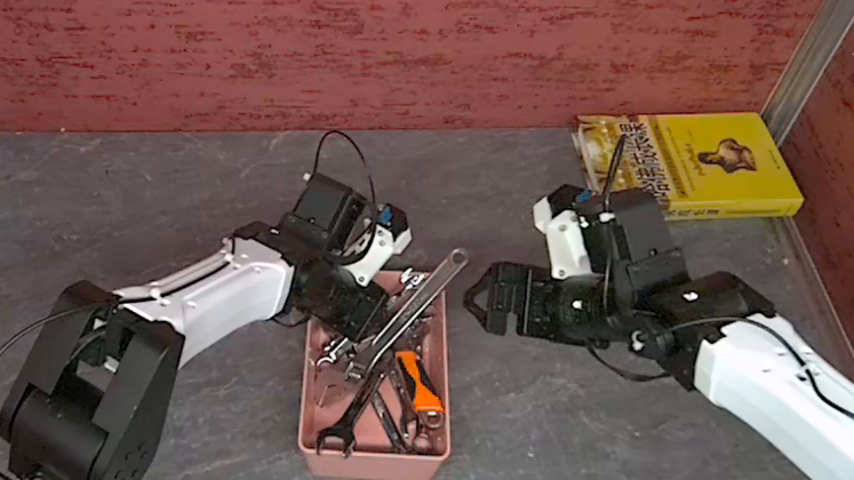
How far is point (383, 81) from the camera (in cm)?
118.8
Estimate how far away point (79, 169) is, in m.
1.199
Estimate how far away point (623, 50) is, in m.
1.152
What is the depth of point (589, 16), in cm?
110.8
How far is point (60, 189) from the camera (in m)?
1.177
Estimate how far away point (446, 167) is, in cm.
121.0
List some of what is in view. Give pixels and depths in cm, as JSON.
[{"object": "small open end wrench", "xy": [236, 432], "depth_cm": 94.6}, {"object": "yellow cardboard box", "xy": [709, 169], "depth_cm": 115.8}, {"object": "orange handled adjustable wrench", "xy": [425, 396], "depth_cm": 89.3}]
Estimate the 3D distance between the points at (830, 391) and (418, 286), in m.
0.502
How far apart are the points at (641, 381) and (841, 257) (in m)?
0.572
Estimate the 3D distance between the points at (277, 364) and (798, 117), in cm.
83.5
